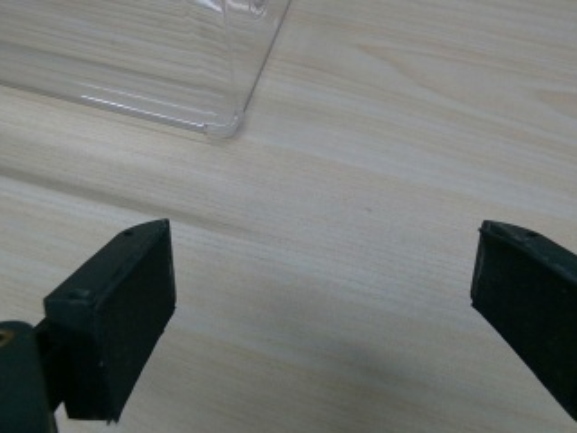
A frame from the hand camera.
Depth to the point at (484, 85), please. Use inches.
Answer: About 7.3in.
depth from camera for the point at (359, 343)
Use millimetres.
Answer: About 134mm.
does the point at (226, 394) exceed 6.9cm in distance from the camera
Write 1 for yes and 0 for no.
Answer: 1
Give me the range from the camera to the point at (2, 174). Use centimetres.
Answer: About 15.9cm.
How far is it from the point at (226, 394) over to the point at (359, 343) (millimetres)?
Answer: About 47mm.
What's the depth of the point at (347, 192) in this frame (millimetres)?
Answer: About 159mm.
